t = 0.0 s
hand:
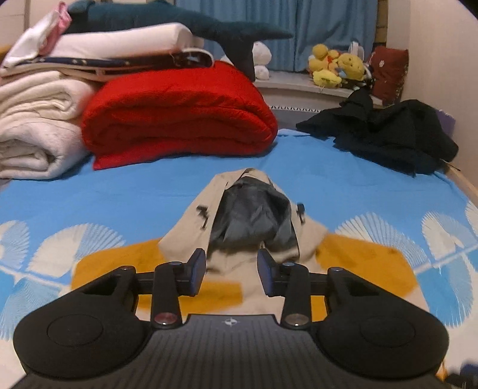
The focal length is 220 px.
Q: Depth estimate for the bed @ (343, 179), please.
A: 55.9 cm
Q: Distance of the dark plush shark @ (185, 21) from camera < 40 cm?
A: no
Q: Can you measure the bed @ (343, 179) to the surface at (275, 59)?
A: 135.0 cm
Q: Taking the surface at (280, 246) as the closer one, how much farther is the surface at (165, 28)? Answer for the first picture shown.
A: 14.3 cm
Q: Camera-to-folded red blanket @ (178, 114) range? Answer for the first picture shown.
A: 51.9 cm
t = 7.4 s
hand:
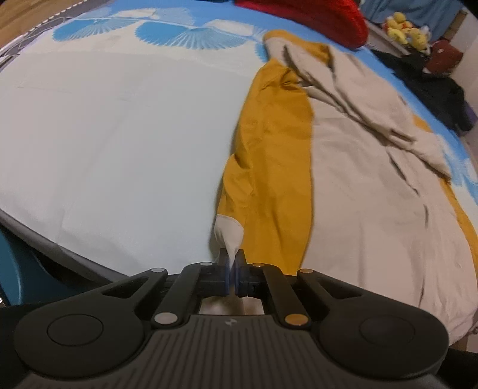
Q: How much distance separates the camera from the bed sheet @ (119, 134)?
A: 24.6 cm
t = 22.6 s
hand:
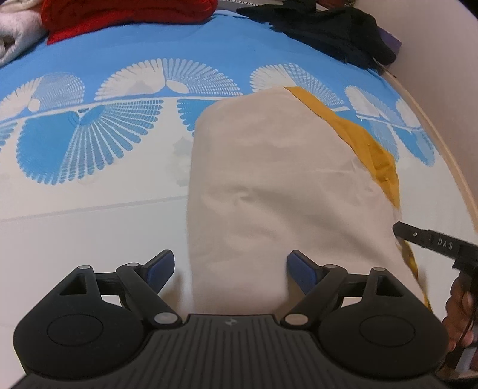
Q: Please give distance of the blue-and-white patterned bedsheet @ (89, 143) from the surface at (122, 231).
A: 15.4 cm
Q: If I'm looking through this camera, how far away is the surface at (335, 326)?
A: 5.3 cm
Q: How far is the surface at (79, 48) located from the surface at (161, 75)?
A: 31.9 cm
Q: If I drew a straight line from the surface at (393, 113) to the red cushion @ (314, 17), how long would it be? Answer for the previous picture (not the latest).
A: 61.7 cm
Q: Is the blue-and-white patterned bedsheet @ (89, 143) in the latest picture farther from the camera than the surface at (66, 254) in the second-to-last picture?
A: yes
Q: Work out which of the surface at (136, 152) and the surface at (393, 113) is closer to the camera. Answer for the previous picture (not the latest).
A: the surface at (136, 152)
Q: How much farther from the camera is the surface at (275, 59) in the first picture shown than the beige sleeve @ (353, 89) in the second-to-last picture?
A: 106.6 cm
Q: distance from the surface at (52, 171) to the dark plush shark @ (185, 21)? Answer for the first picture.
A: 64.1 cm
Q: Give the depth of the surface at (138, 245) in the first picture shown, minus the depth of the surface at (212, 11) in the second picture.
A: -18.3 cm
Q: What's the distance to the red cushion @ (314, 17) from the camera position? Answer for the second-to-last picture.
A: 63.2 cm
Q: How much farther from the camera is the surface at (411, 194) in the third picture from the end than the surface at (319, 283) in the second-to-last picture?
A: 42.5 cm
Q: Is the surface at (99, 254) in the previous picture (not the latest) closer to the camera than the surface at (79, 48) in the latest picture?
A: yes
